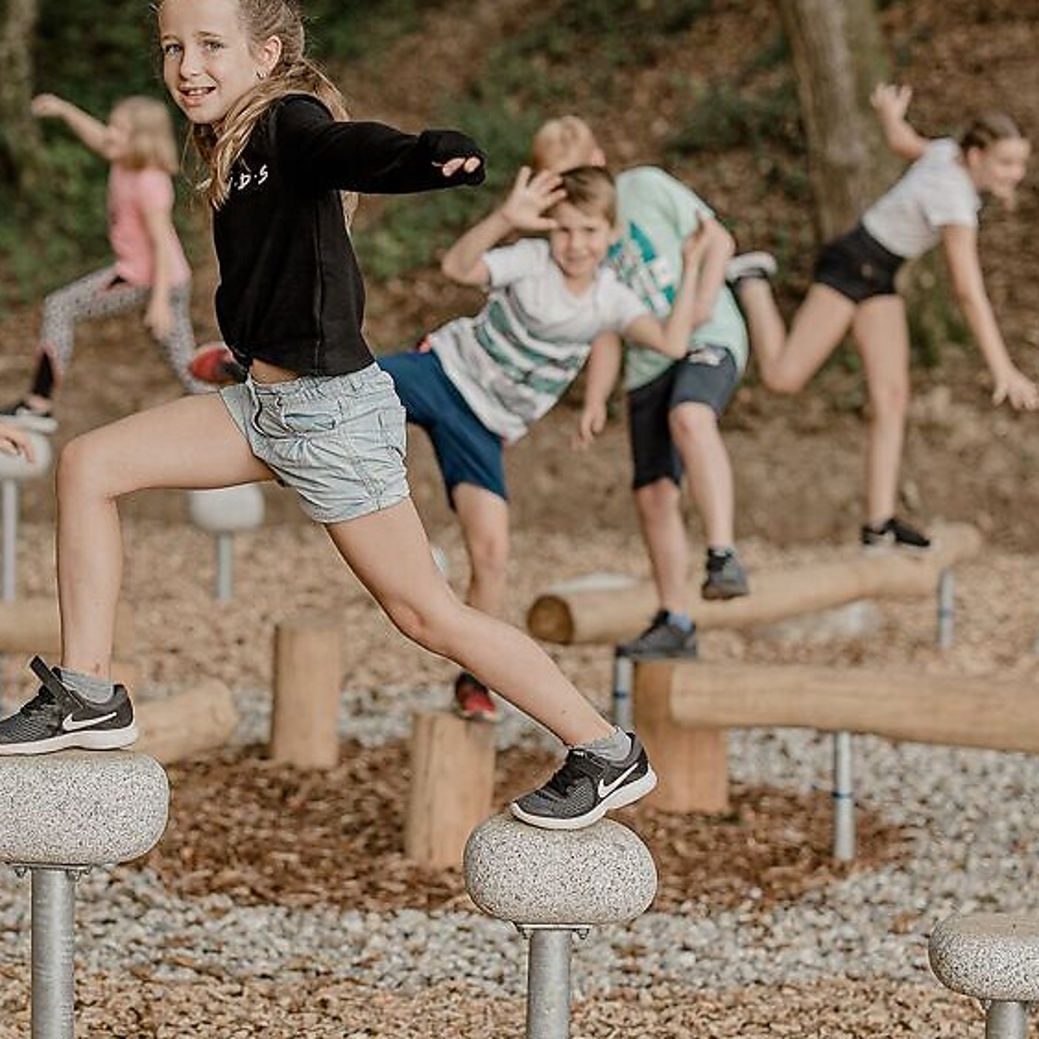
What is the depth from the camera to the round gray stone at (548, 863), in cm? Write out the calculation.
Opposite edges: (463, 868), (657, 878)
Real size parallel to the image plane ≈ 31.0 cm
Size in the image = sqrt((657 - 463)^2 + (878 - 868)^2) = 194 px
Focal length ≈ 2140 px
Distance from the camera = focal length * real size / size in the image = 2140 * 31.0 / 194 = 342.0 cm
